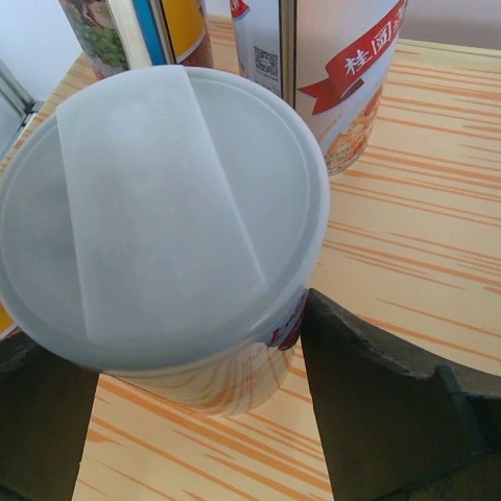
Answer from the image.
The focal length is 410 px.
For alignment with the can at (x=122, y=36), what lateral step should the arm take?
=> left 33 mm
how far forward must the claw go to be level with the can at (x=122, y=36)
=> about 92 mm
